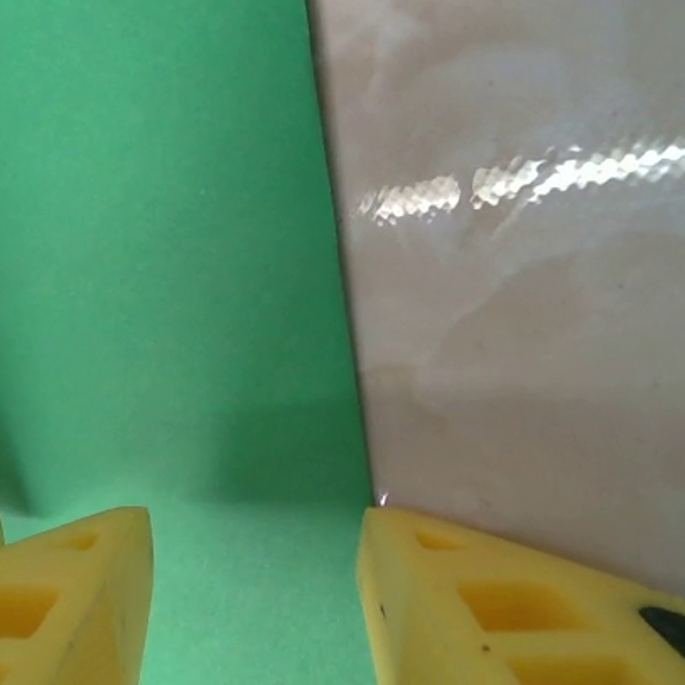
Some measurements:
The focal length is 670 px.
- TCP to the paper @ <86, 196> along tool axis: 3.2 cm.
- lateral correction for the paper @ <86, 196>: Left.
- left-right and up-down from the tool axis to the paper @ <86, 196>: Left: 2.7 cm, up: 4.0 cm.
